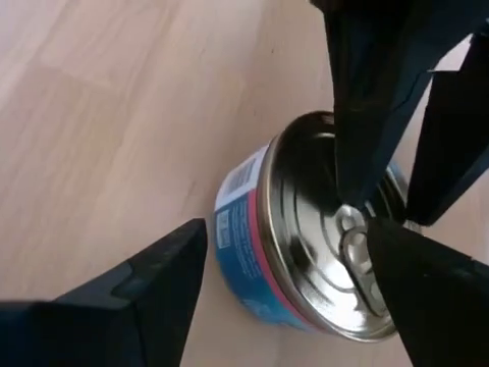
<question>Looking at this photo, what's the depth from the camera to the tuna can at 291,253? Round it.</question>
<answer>11 centimetres</answer>
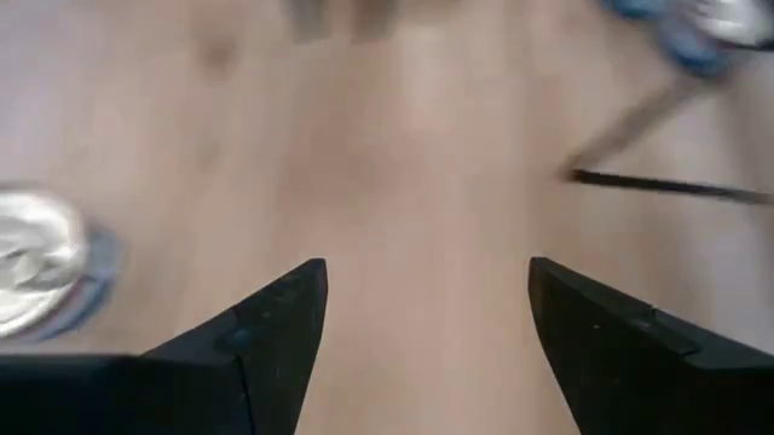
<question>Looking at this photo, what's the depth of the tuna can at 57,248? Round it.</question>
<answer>21 centimetres</answer>
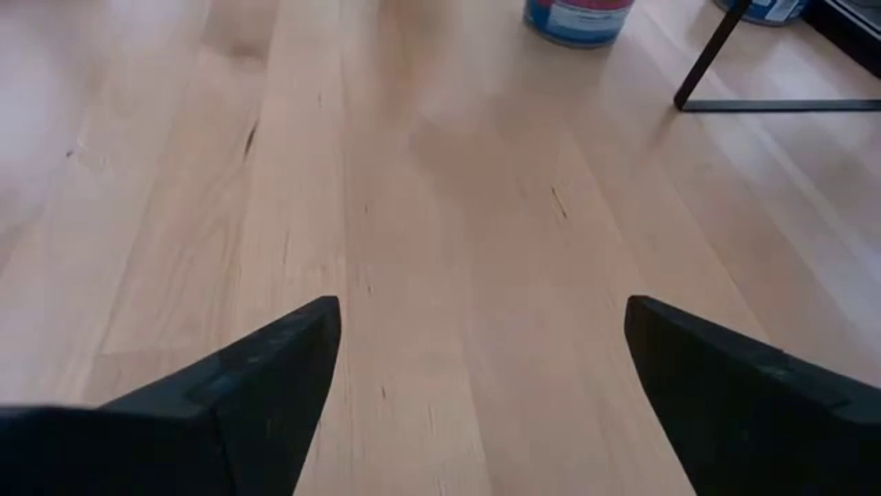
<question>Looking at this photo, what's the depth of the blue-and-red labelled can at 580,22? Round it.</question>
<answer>34 centimetres</answer>
